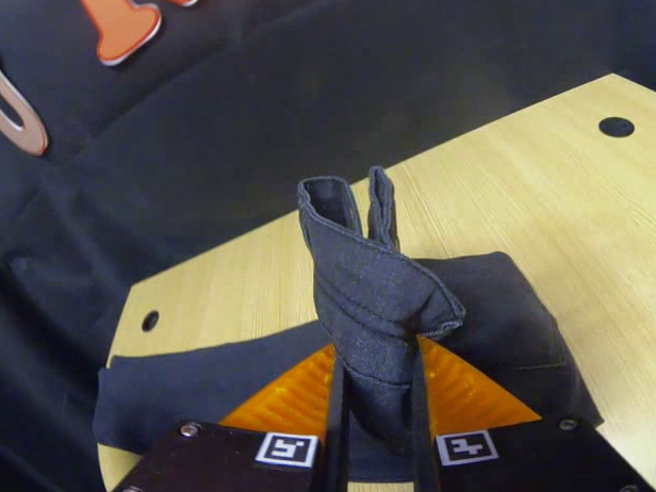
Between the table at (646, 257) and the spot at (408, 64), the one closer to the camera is the table at (646, 257).
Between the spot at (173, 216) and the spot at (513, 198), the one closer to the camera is the spot at (513, 198).
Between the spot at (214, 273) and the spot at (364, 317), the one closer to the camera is the spot at (364, 317).
